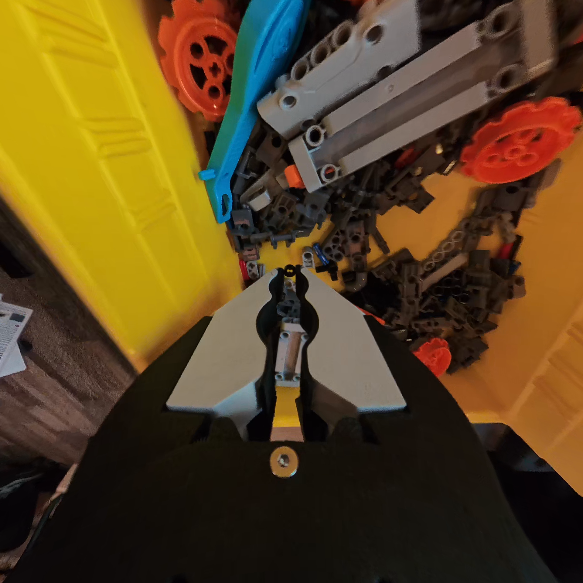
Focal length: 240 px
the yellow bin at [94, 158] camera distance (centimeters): 7
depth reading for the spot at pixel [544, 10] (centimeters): 7
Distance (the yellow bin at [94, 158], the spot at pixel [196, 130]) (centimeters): 7
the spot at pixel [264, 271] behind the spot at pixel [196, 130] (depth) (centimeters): 5
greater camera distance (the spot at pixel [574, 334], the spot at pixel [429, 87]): spot at pixel [574, 334]
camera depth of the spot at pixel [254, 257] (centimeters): 17
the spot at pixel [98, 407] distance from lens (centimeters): 163
